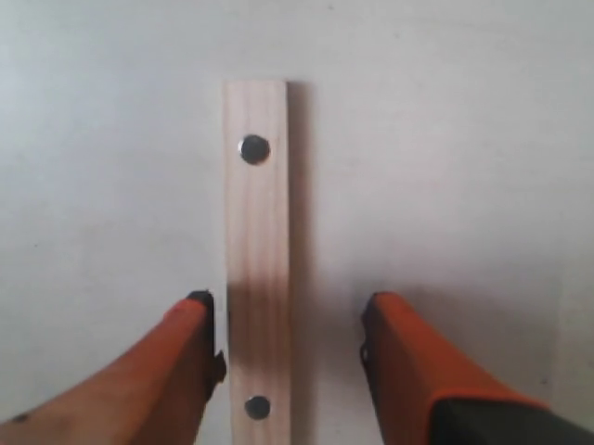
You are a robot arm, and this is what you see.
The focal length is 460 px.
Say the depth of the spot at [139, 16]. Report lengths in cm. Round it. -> 12 cm
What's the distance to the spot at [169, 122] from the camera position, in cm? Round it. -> 12 cm
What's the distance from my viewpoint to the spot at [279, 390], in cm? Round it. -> 12 cm
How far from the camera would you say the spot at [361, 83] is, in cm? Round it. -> 12 cm
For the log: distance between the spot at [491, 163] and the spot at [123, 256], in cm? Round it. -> 11 cm
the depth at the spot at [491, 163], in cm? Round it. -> 12 cm
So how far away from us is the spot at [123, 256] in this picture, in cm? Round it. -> 13 cm
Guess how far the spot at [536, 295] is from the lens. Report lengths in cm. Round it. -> 13 cm
